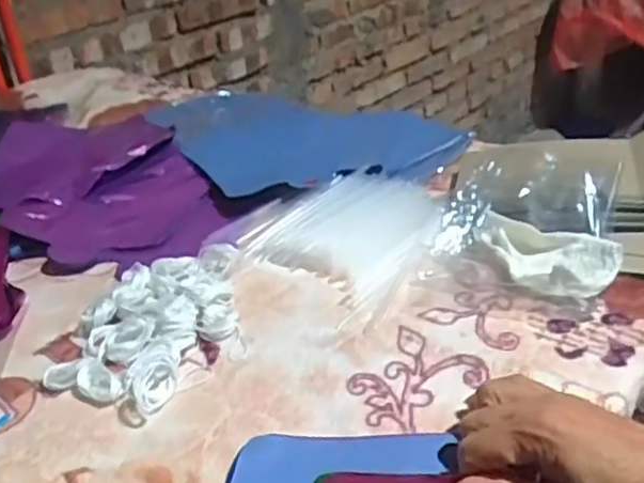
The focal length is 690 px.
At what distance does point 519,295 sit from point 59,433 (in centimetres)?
32.9

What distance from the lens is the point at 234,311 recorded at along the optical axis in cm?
51.5

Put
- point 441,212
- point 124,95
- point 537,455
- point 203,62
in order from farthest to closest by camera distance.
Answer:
point 203,62, point 124,95, point 441,212, point 537,455

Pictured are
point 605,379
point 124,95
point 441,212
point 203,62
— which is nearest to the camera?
point 605,379

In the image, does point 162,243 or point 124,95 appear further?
point 124,95

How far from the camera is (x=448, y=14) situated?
2150 mm

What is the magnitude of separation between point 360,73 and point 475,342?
1363mm

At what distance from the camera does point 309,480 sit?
0.379 meters

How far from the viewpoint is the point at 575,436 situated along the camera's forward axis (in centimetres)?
32.4

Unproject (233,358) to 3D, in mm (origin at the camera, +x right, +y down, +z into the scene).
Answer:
(-62, 82, 482)

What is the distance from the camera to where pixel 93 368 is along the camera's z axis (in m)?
0.461

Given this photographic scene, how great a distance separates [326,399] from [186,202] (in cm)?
31.6

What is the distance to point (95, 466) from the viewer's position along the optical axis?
0.409 meters

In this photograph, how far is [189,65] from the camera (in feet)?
4.339

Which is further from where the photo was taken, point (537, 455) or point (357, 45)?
point (357, 45)

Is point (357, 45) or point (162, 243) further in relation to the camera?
point (357, 45)

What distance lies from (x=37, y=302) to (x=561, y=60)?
100.34 inches

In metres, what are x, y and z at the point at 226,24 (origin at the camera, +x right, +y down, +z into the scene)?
(-0.183, -0.418, 1.323)

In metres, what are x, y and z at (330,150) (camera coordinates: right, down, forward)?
(0.010, -0.111, 0.844)

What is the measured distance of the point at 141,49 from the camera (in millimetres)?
1237

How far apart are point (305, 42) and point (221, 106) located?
66.6 centimetres

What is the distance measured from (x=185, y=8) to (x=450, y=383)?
0.990 meters

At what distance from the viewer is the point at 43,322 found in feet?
1.758
